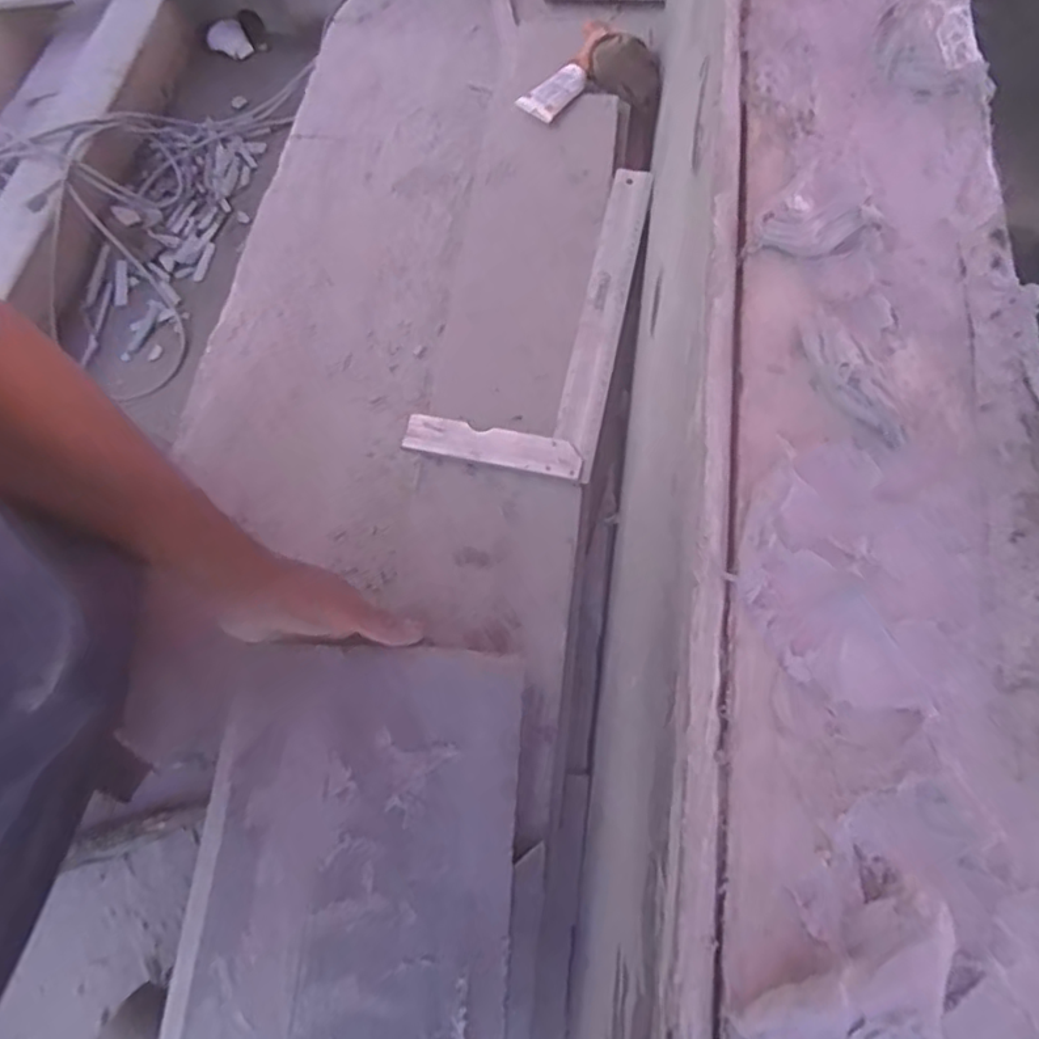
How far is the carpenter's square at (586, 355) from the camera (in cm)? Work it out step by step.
Edges: (620, 169), (552, 479)
Physical size ~ 30.3 cm
Size in pixels = sqrt((620 - 552)**2 + (479 - 169)**2) = 317 px
Focal length ~ 730 px
Depth = focal length * physical size / size in pixels = 730 * 30.3 / 317 = 69.8 cm
